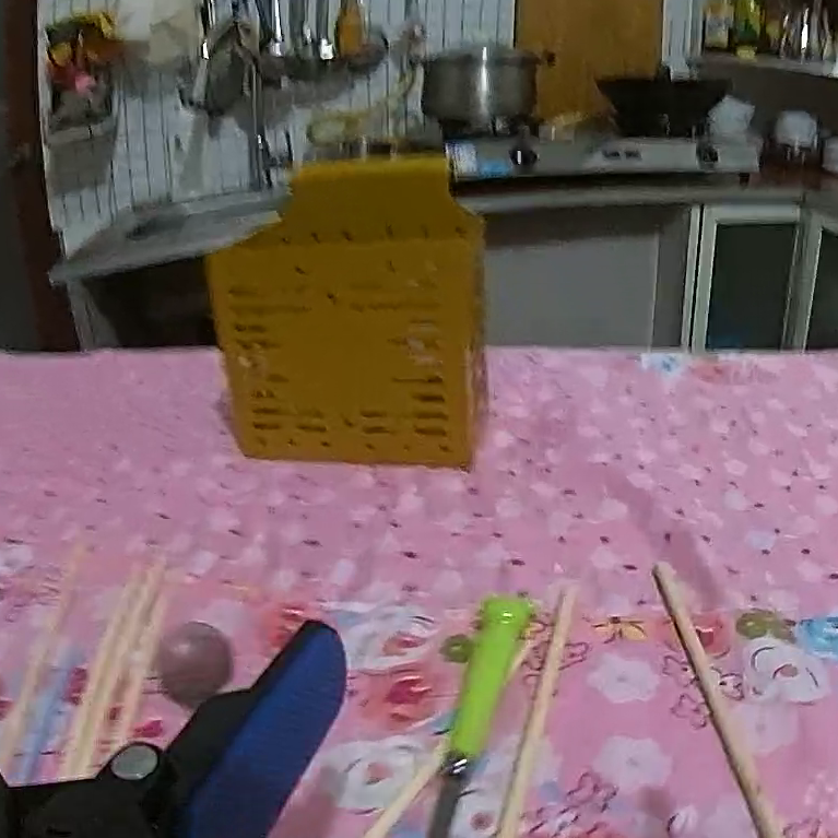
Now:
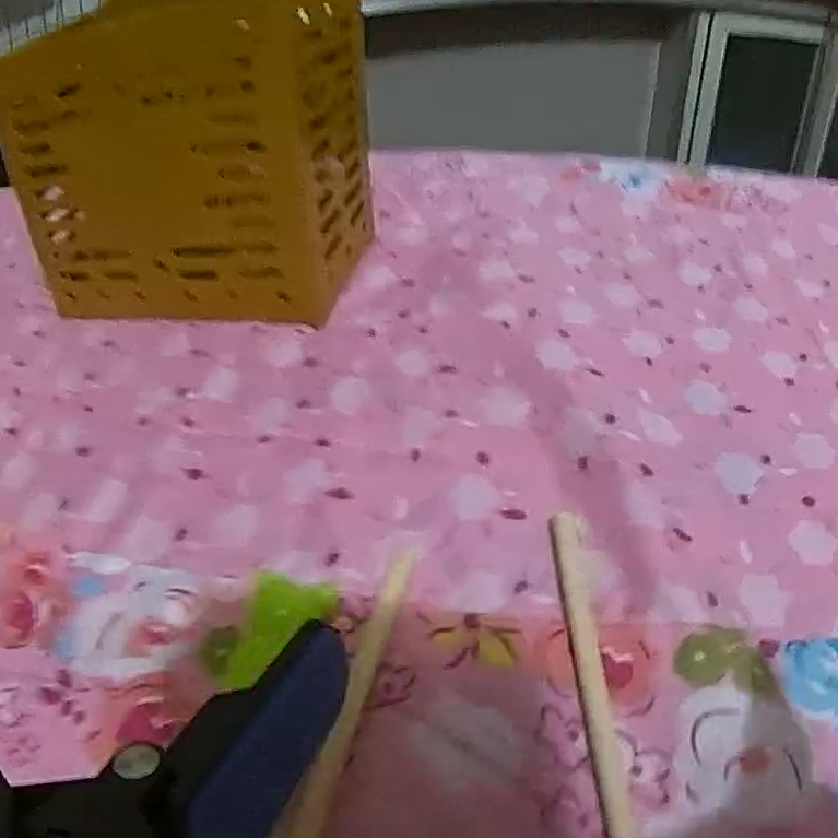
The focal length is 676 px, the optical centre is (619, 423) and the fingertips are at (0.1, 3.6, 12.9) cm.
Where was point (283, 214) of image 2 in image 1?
[452, 392]
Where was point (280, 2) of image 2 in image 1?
[459, 248]
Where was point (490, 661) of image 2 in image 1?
[630, 638]
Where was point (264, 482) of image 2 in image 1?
[463, 558]
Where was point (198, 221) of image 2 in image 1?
[385, 392]
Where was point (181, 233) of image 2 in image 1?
[370, 400]
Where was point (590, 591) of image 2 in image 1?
[683, 601]
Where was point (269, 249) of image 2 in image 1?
[439, 416]
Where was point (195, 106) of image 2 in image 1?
[391, 313]
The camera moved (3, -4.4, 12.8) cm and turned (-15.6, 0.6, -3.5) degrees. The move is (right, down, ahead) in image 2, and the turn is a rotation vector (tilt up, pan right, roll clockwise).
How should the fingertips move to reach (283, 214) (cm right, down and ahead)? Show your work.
Same point in image 1: (452, 392)
Lens distortion: too large to triangulate
Depth ≈ 21.1 cm
Right of the camera ≈ -12.0 cm
Down from the camera ≈ -7.5 cm
From the fingertips = (right, down, depth) − fingertips = (-12.0, -7.5, 21.1) − (0.1, 3.6, 12.9) = (-12.1, -11.1, 8.2) cm
Between the fingers? no
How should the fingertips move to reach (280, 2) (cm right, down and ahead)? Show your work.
Same point in image 1: (459, 248)
Lens distortion: too large to triangulate
Depth ≈ 15.9 cm
Right of the camera ≈ -10.5 cm
Down from the camera ≈ -13.0 cm
From the fingertips = (right, down, depth) − fingertips = (-10.5, -13.0, 15.9) − (0.1, 3.6, 12.9) = (-10.6, -16.6, 3.0) cm
Between the fingers? no
